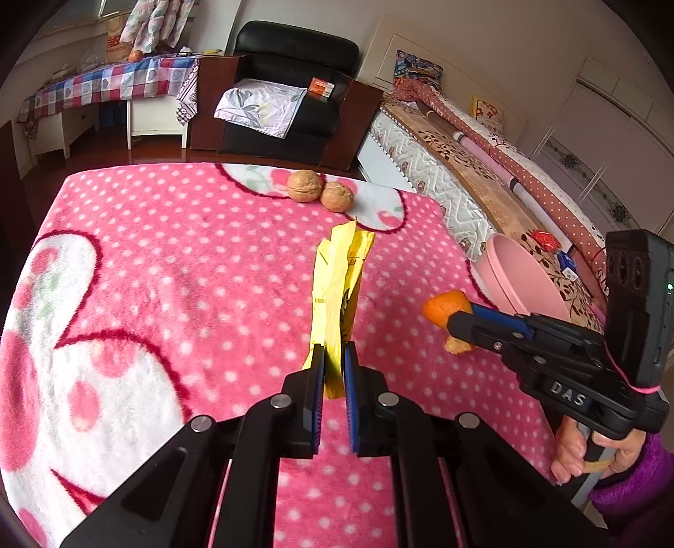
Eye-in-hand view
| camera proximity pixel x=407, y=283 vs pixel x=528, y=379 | Pixel x=528, y=379. |
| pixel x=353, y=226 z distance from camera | 138 millimetres. |
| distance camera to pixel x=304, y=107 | 1041 millimetres. |
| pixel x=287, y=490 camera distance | 112 millimetres. |
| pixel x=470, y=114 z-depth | 1614 millimetres. |
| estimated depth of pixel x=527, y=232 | 535 millimetres. |
